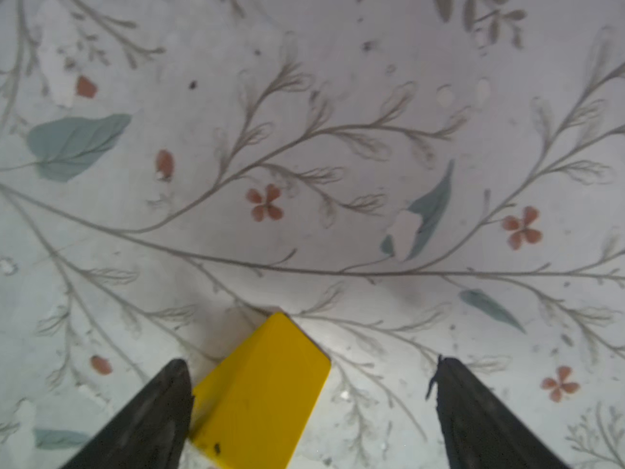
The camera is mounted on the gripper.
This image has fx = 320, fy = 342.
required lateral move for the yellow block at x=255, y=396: Left
